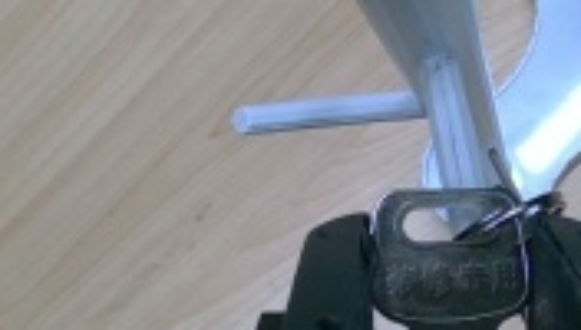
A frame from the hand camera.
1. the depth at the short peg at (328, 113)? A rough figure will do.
~19 centimeters
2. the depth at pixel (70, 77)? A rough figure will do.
~40 centimeters
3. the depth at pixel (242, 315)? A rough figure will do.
~35 centimeters
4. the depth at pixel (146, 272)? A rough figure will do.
~37 centimeters
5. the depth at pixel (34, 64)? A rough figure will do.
~41 centimeters
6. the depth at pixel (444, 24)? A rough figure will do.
~13 centimeters
